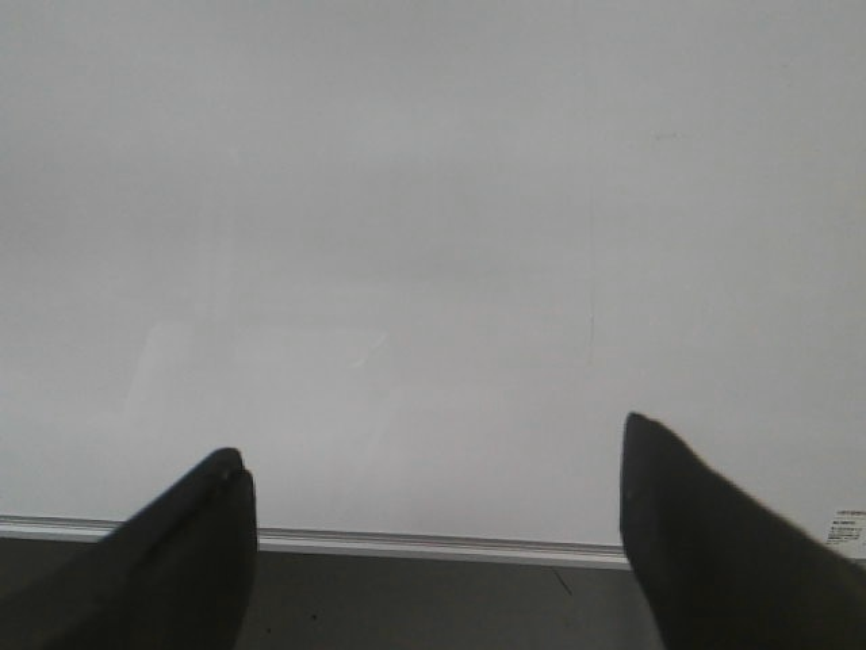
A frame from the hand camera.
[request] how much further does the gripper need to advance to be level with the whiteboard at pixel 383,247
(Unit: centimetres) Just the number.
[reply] 21.7
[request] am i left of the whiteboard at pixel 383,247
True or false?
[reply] false
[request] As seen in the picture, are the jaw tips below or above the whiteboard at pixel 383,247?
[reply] below
